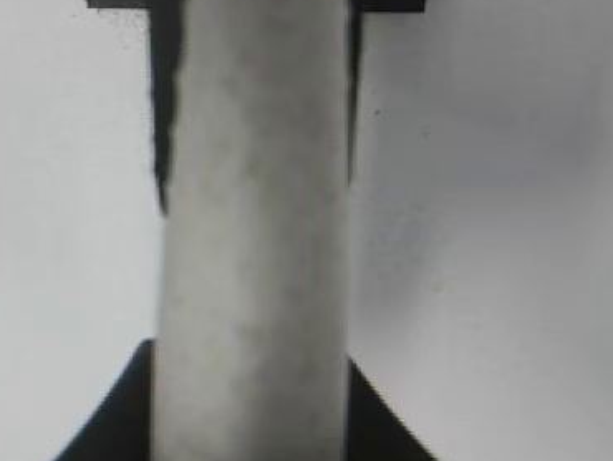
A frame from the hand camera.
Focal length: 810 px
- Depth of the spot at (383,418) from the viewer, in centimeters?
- 9.3cm
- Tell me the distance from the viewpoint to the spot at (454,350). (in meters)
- 0.242m
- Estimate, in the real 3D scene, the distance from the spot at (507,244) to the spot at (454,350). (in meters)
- 0.037m
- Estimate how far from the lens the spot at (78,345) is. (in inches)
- 9.3in
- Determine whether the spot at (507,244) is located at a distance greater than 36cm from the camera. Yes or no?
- no
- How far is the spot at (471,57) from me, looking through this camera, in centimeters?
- 19.9cm
